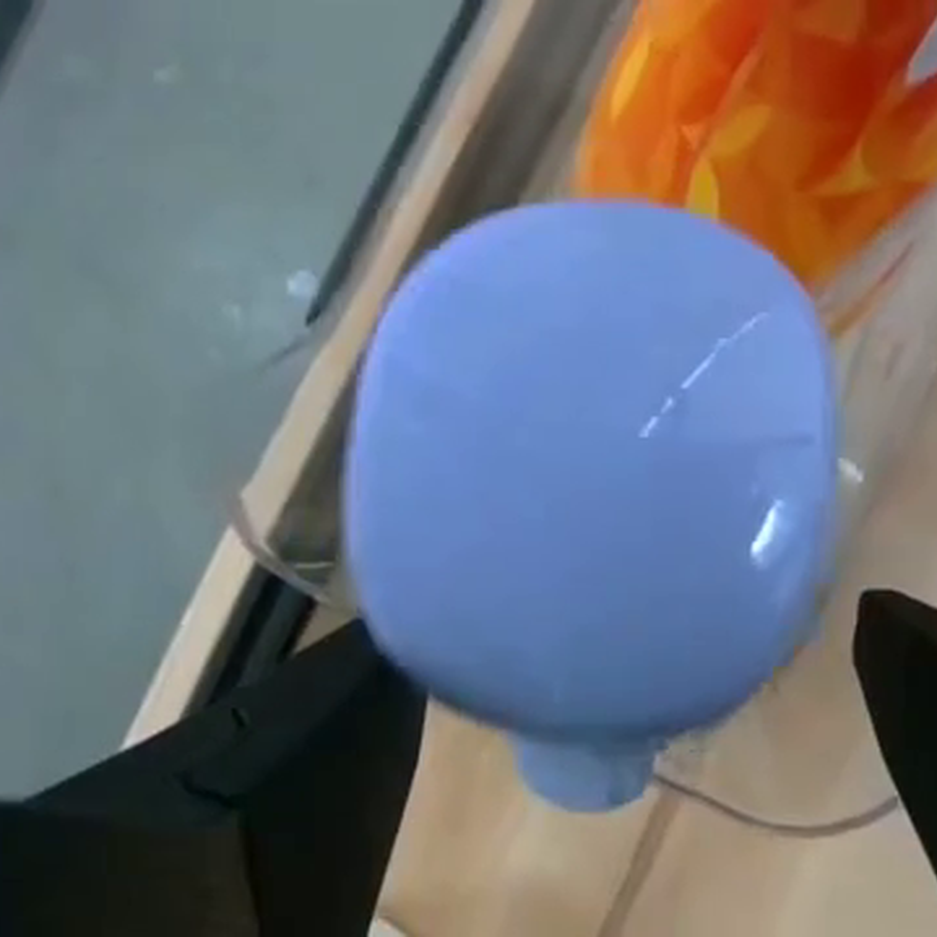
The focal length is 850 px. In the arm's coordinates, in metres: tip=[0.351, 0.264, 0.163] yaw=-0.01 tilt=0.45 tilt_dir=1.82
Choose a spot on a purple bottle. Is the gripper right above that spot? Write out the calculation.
Purple bottle: pixel (597, 498)
Where the gripper would land: (649, 622)
Error right in the picture: about -0.003 m
Error up in the picture: about 0.014 m
Picture right, in the arm's axes = (cos(yaw), sin(yaw)) = (cos(-0.01), sin(-0.01)) = (1.000, -0.010)
Picture up, in the arm's axes = (-sin(yaw), cos(yaw)) = (0.010, 1.000)
Move = error right * picture right + error up * picture up = -0.003 * (1.000, -0.010) + 0.014 * (0.010, 1.000) = (-0.003, 0.014) m
New position = tip + move = (0.351, 0.264) + (-0.003, 0.014) = (0.348, 0.278) m
Distance to move = sqrt((-0.003)^2 + 0.014^2) = 0.014 m
Lined up (within 0.02 m)? 0.014 < 0.02, so yes
